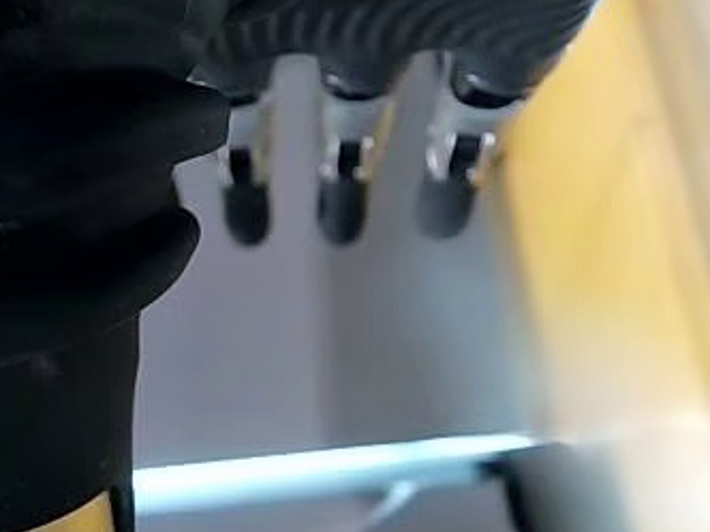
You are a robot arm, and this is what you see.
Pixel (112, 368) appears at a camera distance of 2.7 inches.
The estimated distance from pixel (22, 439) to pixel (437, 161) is 5.1 inches.
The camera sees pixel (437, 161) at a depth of 6.7 inches.
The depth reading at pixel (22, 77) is 2.0 inches.
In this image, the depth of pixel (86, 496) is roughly 2.6 inches.
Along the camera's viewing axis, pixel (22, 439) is 2.4 inches out.
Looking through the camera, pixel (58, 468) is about 2.5 inches away.
